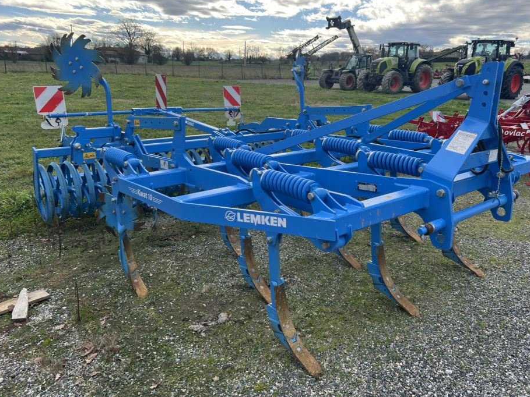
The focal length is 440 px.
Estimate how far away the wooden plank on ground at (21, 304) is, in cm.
320.5
